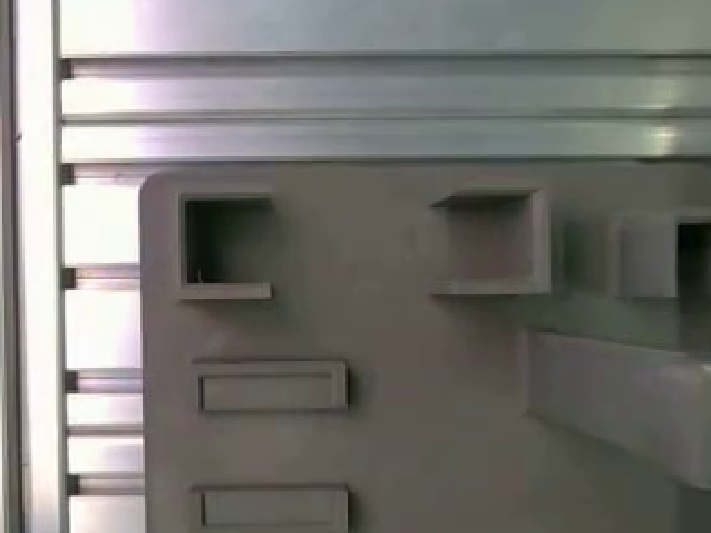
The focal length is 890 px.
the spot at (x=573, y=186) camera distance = 13.8 inches
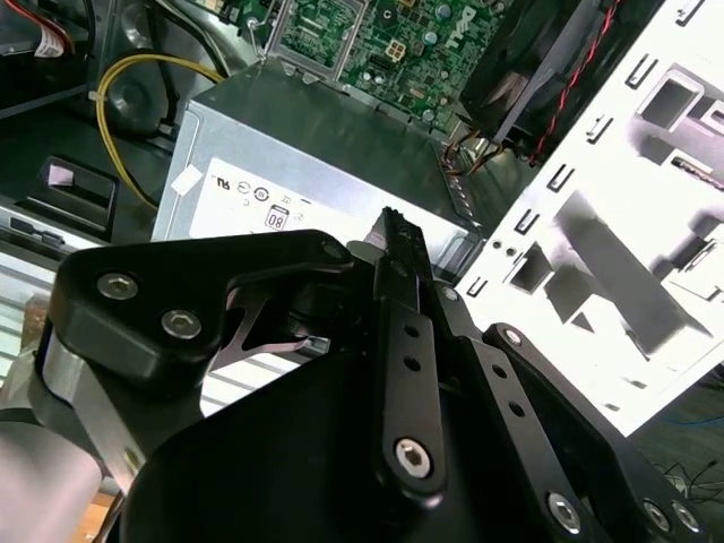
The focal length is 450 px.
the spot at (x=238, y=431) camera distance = 2.7 inches
